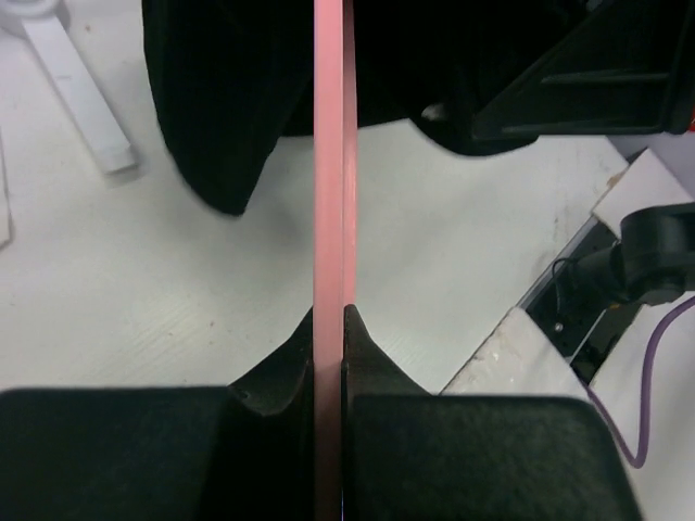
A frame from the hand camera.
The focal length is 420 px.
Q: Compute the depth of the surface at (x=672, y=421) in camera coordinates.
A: 50.7 cm
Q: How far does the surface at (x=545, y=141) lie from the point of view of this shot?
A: 59.2 cm
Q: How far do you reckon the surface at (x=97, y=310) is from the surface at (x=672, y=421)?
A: 63.4 cm
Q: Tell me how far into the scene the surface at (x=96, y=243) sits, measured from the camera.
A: 34.9 cm
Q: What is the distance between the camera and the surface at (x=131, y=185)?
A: 37.4 cm
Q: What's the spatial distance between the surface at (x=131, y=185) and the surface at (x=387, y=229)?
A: 24.8 cm
